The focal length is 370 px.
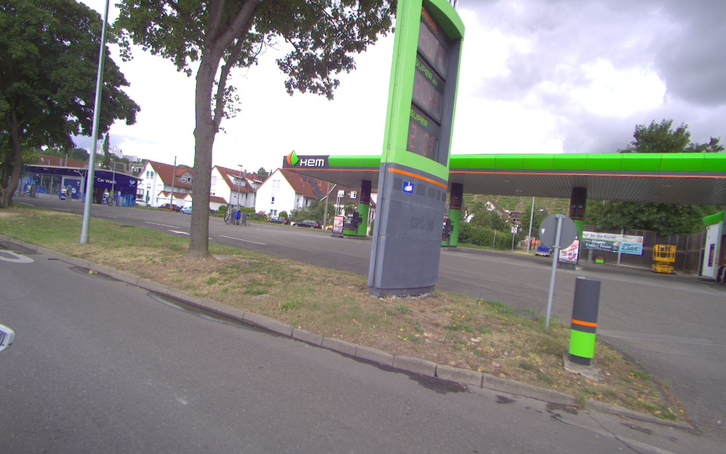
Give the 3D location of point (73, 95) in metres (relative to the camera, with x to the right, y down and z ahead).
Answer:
(-13.42, -6.29, 17.18)

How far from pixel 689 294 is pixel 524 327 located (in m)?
11.3

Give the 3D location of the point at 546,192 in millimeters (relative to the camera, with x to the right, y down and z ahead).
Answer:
(12256, -2891, 25168)

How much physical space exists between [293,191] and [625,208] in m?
51.2

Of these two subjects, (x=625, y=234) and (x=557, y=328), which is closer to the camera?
(x=557, y=328)

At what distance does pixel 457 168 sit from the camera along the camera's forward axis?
836 inches

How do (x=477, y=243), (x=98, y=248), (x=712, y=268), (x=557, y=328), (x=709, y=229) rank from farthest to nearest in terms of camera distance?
(x=477, y=243) > (x=709, y=229) > (x=712, y=268) > (x=98, y=248) > (x=557, y=328)

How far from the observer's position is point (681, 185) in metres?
18.0

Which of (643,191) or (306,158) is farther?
(306,158)

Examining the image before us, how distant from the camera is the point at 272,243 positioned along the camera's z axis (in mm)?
15589

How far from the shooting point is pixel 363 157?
80.4ft

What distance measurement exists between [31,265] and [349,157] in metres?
18.9

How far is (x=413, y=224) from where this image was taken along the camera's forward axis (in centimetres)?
684

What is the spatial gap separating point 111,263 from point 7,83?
52.0 feet

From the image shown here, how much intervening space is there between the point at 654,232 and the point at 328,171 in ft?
96.6

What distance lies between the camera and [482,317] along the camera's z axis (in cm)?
637

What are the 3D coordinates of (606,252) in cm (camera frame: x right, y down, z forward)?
(2282, 140, 3519)

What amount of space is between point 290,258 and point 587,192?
60.7 ft

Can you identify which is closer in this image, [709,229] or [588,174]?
[588,174]

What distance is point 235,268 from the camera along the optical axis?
8.12 m

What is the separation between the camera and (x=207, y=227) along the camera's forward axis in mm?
8780

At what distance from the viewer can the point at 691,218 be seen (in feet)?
106

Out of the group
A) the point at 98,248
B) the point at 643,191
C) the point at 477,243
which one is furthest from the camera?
the point at 477,243
